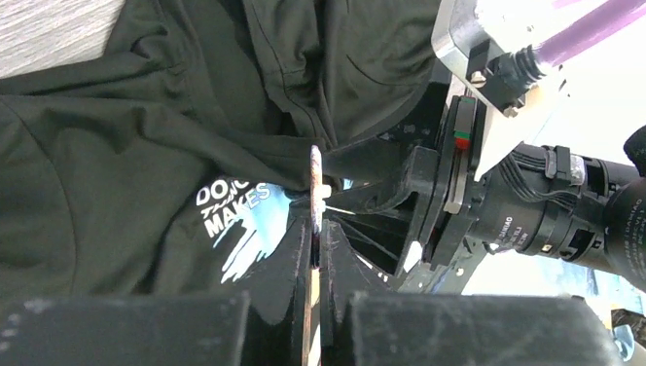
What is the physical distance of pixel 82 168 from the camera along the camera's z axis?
9.76 inches

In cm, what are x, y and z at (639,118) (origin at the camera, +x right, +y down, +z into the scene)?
(53.7, -11.0, 70.7)

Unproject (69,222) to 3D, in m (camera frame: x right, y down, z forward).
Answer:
(-0.148, 0.023, 0.243)

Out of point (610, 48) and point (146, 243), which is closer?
point (146, 243)

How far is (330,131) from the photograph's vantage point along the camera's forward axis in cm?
34.0

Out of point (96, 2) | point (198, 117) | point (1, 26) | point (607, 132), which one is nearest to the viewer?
point (1, 26)

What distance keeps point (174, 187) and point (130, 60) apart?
0.09 m

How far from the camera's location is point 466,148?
0.19m

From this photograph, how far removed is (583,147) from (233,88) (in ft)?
2.45

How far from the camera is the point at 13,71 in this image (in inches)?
9.26

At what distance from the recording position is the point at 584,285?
0.84 m

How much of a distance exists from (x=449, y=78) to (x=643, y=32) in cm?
61.8

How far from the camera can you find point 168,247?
28.7 centimetres

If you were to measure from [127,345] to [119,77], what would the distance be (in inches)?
10.66

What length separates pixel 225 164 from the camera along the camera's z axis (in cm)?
28.8

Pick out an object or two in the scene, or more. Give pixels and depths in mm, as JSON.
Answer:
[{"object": "brooch", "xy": [316, 178], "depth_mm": 141}]

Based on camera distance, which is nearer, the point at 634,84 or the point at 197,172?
the point at 197,172

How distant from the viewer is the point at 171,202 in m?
0.29
